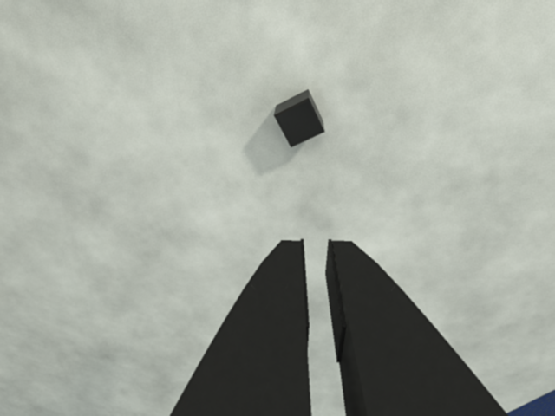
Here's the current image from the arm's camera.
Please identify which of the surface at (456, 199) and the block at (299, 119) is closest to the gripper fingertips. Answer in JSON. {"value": "block at (299, 119)"}
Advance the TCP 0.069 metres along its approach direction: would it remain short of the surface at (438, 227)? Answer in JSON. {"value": true}
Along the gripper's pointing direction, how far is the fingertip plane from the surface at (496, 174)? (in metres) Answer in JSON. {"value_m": 0.155}
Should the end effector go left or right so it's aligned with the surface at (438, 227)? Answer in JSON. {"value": "right"}
